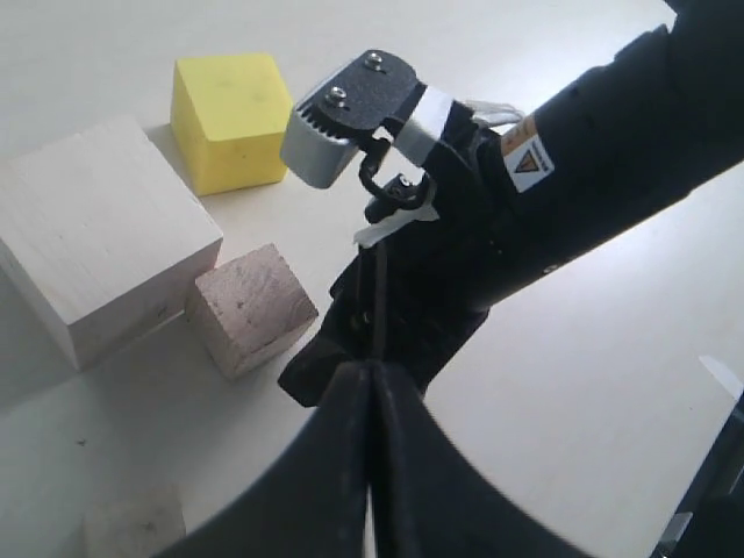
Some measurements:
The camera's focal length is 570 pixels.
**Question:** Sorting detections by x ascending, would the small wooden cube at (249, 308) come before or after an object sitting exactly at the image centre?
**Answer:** before

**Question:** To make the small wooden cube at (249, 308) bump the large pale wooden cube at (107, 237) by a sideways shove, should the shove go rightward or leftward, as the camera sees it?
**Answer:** leftward

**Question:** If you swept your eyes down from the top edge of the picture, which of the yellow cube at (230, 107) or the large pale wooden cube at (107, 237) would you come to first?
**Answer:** the yellow cube

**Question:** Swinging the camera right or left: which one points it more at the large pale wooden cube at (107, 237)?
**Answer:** left

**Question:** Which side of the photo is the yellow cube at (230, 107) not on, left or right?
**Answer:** right

